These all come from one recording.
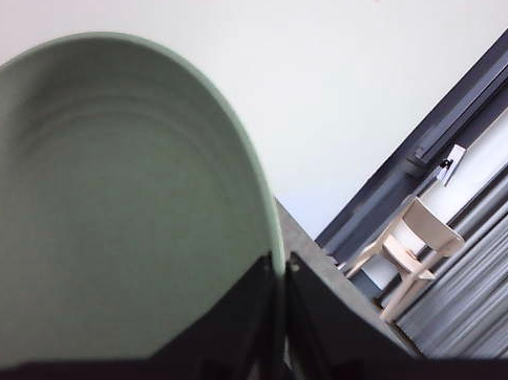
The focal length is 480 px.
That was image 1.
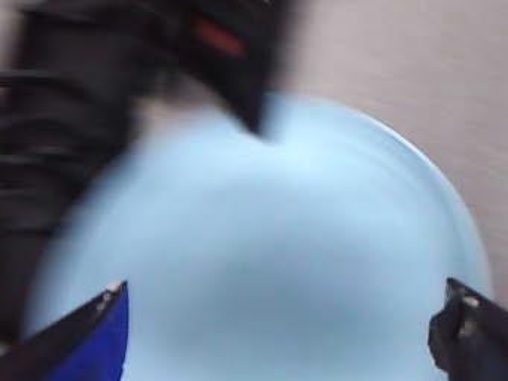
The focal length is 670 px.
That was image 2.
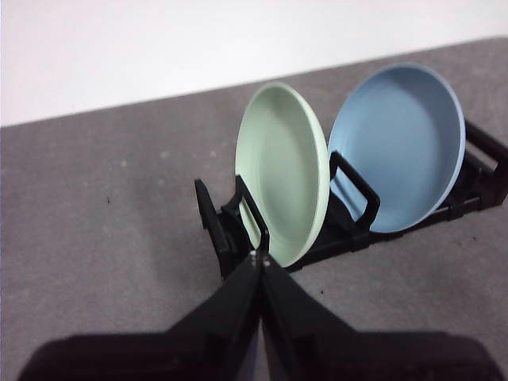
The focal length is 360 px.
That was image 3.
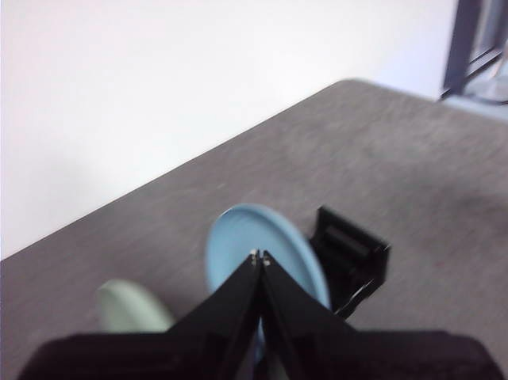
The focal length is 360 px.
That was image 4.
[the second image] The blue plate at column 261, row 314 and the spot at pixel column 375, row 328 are six centimetres apart.
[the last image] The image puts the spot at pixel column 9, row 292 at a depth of sixty-one centimetres.
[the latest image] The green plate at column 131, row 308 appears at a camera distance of thirty-four centimetres.
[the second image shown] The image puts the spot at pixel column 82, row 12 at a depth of forty-five centimetres.
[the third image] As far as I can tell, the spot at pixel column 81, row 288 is forty-two centimetres from the camera.
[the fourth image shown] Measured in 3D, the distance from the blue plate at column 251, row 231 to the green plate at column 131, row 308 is eighteen centimetres.
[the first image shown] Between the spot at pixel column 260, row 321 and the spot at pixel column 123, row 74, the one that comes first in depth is the spot at pixel column 260, row 321.
